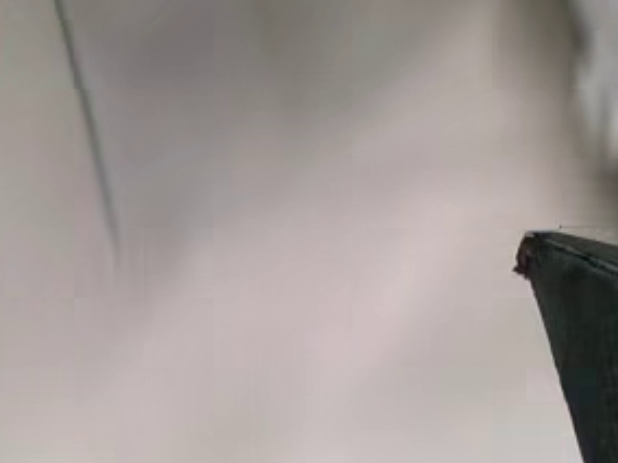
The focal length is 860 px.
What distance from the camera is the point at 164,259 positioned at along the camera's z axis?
0.15 meters

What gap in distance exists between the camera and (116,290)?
5.56 inches

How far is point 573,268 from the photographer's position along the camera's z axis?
0.10 meters

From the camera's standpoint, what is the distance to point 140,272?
0.480 feet
